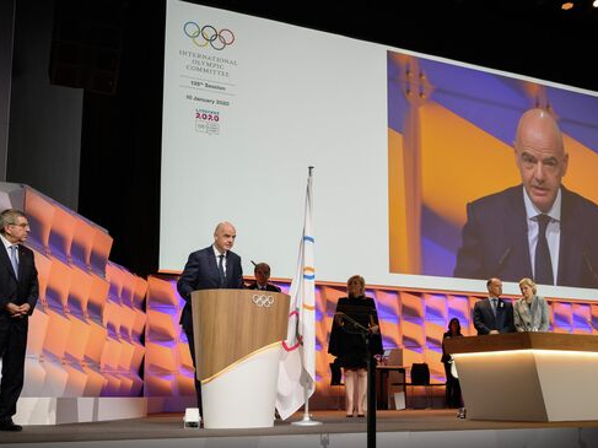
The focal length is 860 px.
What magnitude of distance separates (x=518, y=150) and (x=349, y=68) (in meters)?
2.79

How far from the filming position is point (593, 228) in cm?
1186

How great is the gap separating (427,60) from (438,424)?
6163mm

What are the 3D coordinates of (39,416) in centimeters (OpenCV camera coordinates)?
(-182, 135, 612)

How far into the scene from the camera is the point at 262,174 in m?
9.77

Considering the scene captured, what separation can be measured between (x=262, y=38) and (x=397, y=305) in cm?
370

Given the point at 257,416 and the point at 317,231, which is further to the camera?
the point at 317,231

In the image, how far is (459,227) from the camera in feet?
36.0

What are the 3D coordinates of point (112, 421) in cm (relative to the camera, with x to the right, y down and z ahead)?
(-149, 158, 695)

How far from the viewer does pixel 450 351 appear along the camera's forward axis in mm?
7485

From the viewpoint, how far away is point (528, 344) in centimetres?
657

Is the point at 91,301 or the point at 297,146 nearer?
the point at 91,301

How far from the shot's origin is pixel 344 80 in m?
10.5

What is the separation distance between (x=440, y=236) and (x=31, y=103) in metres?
5.11

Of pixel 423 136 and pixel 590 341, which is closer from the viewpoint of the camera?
pixel 590 341

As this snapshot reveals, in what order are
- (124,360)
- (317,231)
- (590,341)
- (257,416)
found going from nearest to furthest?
1. (257,416)
2. (590,341)
3. (124,360)
4. (317,231)

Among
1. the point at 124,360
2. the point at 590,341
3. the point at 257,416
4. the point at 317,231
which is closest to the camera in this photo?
the point at 257,416

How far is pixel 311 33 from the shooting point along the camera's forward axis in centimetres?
1034

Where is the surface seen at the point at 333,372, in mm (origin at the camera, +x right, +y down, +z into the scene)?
(402, 1735, 10047)

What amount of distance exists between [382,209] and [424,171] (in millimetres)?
875

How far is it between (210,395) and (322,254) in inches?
185

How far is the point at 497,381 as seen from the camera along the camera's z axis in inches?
277

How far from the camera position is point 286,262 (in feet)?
32.1
